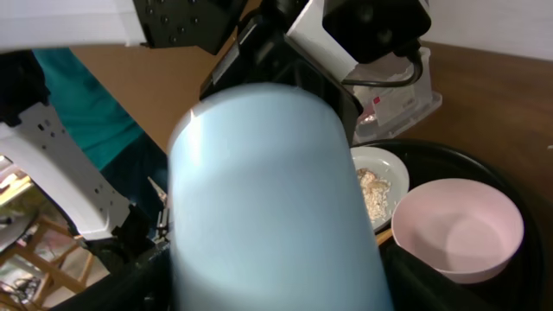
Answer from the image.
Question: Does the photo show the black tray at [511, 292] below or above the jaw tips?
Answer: Below.

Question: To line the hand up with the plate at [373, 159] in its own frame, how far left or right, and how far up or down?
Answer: Right: 6.6 inches; down: 5.3 inches.

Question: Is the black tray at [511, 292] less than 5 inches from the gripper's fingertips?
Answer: No.

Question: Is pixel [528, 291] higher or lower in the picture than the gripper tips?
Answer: Lower.

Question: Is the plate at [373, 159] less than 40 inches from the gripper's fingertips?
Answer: Yes.

